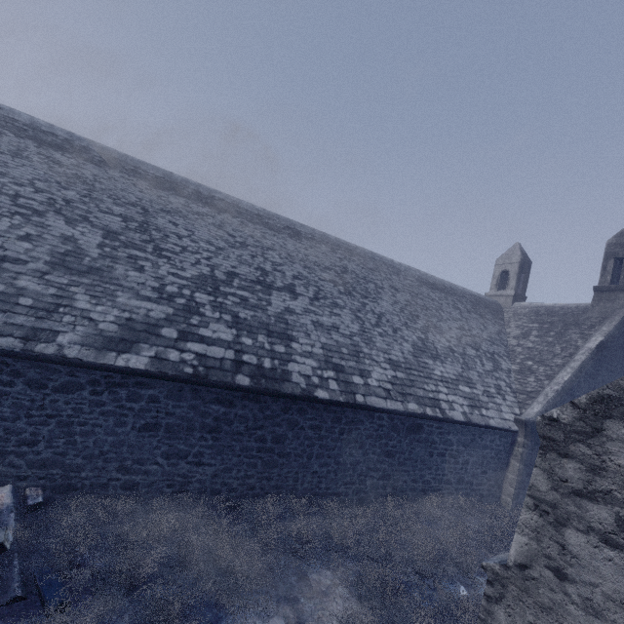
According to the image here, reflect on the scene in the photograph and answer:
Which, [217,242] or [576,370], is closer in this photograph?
[217,242]

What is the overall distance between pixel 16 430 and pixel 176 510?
3246 mm

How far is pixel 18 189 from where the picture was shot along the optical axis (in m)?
8.07

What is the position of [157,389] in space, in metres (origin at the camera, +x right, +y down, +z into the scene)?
(-3.17, 1.59, 6.41)

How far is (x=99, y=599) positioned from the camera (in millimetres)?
4223

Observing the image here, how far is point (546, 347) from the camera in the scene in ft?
46.3

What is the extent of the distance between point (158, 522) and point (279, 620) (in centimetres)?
279

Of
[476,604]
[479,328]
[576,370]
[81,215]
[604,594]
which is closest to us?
[604,594]

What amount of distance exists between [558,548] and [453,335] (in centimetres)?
1081

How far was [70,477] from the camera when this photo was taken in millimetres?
5879

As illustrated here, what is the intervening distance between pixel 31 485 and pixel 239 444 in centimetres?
372

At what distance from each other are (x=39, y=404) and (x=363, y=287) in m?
10.5

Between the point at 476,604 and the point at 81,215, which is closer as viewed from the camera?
the point at 476,604

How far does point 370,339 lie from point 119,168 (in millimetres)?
10718

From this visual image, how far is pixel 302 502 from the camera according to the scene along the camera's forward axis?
25.1ft

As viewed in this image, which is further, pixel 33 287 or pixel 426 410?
pixel 426 410

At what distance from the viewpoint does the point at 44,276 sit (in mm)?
6602

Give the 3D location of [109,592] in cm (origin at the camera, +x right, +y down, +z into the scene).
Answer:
(-293, 406, 452)

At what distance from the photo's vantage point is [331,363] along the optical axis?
28.7 feet

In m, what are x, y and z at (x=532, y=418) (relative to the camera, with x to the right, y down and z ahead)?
(7.63, 3.69, 10.78)

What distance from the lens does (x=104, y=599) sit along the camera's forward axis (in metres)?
4.21

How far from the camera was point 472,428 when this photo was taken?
10164mm

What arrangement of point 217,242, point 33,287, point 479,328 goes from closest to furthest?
point 33,287 < point 217,242 < point 479,328
